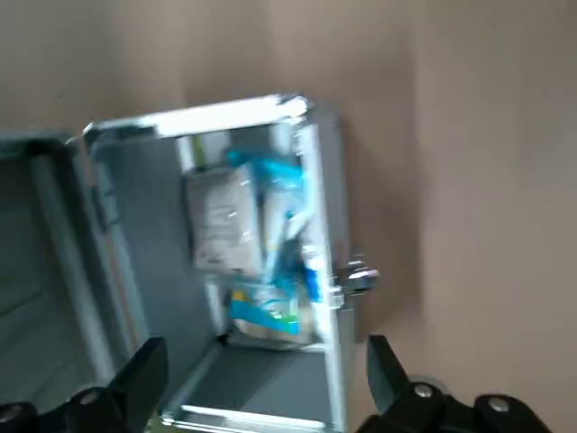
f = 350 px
Image vertical correction to aim the jaws at the medical kit at pixel (320,271) ... Up.
forward distance from the fingertips along the approach axis to the medical kit at pixel (320,271) ... 6.8 cm.
required lateral move for the medical kit at pixel (320,271) ... Right.
